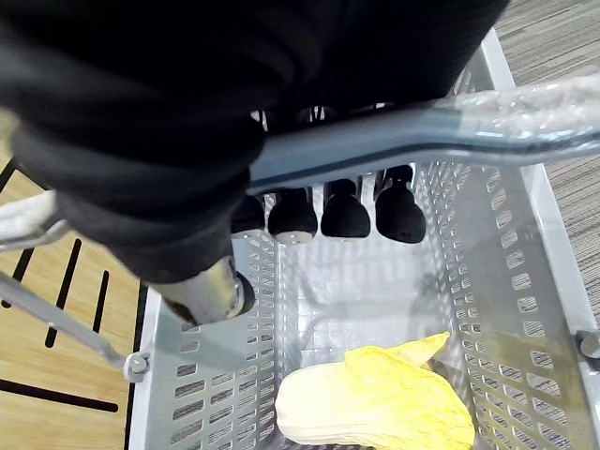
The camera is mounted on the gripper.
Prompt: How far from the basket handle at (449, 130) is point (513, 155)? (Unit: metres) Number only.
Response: 0.017

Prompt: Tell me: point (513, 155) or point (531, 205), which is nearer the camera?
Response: point (513, 155)

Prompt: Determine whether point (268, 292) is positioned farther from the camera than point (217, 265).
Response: yes

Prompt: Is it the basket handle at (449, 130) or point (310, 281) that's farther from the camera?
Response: point (310, 281)

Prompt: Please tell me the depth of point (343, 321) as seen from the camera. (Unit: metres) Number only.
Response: 0.346

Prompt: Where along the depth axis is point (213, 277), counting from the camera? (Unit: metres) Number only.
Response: 0.074

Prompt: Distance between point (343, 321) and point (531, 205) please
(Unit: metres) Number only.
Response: 0.247

